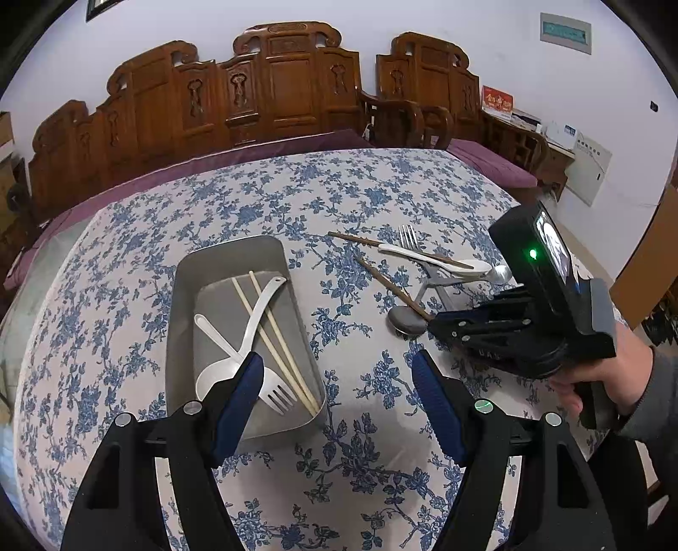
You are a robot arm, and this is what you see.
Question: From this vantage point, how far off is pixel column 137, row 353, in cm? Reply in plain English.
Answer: It's about 23.0 cm away.

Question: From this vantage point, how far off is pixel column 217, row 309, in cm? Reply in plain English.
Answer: It's about 27.3 cm away.

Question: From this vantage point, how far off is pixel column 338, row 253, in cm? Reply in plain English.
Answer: It's about 34.2 cm away.

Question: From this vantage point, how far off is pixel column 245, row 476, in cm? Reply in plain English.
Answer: It's about 16.2 cm away.

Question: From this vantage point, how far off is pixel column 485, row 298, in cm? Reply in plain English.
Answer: It's about 29.4 cm away.

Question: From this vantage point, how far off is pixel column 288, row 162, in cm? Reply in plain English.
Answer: It's about 57.2 cm away.

